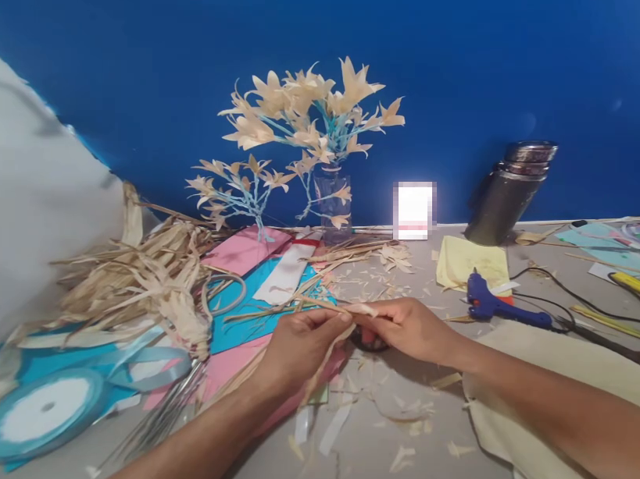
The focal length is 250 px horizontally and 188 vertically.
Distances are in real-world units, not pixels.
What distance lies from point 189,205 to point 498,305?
0.582m

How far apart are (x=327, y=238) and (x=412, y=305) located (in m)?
0.303

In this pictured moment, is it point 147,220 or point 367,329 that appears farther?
point 147,220

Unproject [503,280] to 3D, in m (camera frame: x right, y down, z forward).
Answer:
(0.322, 0.099, 0.390)

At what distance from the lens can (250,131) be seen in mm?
266

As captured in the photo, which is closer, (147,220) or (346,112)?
(346,112)

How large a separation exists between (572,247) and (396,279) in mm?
407

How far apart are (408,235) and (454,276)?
14.4 cm

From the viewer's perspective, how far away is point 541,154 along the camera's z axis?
0.303 meters

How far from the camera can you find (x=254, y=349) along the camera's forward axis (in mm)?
359

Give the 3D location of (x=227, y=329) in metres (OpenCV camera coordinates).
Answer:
(-0.125, 0.166, 0.390)

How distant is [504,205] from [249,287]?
0.489 meters

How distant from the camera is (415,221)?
49.5 cm

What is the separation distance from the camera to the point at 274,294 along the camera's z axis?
1.387 feet

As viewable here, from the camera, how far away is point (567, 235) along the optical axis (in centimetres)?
46.8

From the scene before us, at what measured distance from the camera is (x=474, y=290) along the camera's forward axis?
0.373m

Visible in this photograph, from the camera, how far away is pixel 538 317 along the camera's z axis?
31.3 centimetres

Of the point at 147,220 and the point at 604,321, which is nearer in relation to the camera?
the point at 604,321

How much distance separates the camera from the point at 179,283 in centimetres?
40.3

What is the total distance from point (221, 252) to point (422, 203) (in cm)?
41.1

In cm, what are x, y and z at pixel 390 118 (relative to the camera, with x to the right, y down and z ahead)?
(9.2, -21.4, 30.2)
